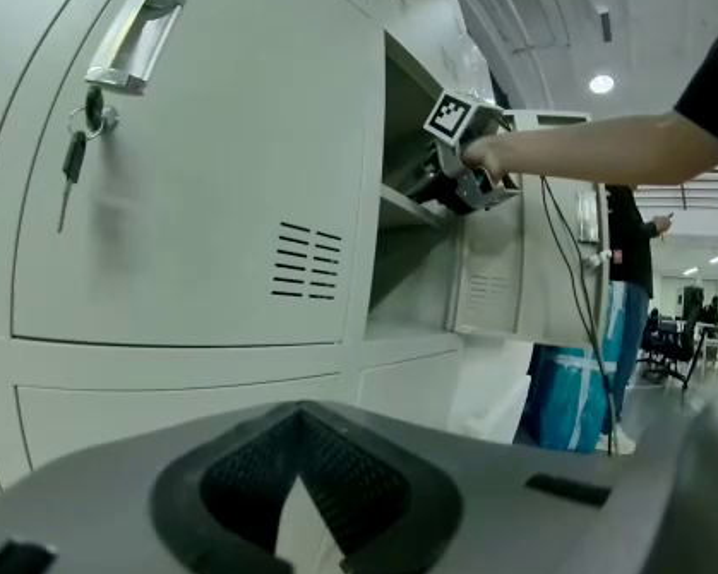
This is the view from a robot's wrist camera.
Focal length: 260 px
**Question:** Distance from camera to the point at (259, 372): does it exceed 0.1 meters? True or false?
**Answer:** True

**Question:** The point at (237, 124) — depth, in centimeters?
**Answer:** 15.6 centimeters

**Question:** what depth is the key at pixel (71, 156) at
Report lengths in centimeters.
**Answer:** 6.4 centimeters

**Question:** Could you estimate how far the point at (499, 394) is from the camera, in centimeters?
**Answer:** 55.3 centimeters

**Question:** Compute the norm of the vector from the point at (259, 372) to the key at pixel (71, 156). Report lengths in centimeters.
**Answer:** 18.8 centimeters

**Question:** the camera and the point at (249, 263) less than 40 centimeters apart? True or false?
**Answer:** True

